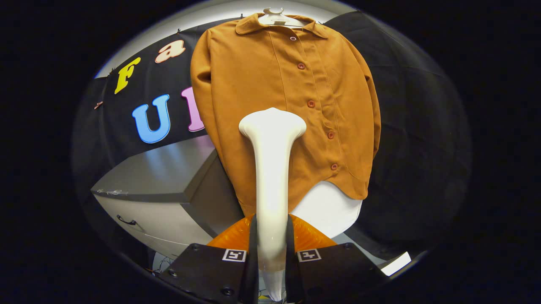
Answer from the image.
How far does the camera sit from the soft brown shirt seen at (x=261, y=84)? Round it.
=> Approx. 9 inches
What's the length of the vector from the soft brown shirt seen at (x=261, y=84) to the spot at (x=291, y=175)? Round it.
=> Approx. 8 inches
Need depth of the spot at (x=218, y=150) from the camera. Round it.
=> Approx. 10 inches
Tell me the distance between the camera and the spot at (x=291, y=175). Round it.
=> Approx. 11 inches
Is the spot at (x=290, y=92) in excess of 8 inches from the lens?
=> Yes
